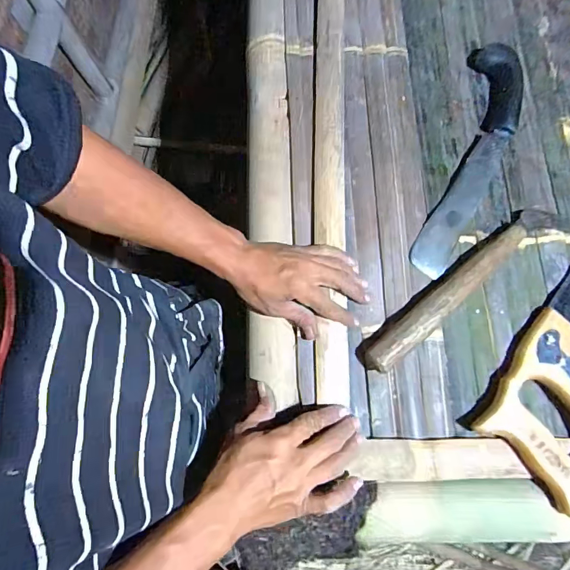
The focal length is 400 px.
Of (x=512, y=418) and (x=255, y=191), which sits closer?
(x=512, y=418)

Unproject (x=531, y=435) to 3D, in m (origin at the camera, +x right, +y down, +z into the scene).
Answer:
(0.262, 0.159, 0.435)

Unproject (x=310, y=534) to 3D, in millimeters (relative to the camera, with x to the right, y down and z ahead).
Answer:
(26, 252, 412)

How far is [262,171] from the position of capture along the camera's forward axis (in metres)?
0.530

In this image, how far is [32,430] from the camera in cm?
22.0

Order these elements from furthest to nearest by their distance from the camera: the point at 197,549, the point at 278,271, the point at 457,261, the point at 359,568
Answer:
the point at 359,568 → the point at 457,261 → the point at 278,271 → the point at 197,549

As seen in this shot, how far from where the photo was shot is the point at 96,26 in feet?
3.661

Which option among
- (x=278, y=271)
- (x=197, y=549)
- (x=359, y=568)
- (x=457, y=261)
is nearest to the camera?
(x=197, y=549)

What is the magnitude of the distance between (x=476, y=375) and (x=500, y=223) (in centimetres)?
20.2

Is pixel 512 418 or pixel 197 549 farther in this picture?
pixel 512 418

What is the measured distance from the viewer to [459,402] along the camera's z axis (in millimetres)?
477

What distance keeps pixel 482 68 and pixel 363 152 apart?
22.3 centimetres

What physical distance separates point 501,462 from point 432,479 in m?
0.082

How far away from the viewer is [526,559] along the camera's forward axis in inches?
47.53

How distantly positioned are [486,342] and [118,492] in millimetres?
422

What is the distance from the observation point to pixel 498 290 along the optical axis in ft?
1.647

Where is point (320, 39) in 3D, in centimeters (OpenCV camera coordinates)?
(5.2, -35.5, 56.7)

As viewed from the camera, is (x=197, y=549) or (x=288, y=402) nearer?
(x=197, y=549)

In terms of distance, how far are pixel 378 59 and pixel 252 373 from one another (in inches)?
18.94

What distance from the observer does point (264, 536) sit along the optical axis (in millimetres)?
409

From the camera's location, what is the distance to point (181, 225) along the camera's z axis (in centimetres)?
39.1

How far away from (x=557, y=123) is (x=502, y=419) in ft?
1.373

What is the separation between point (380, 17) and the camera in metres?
0.593
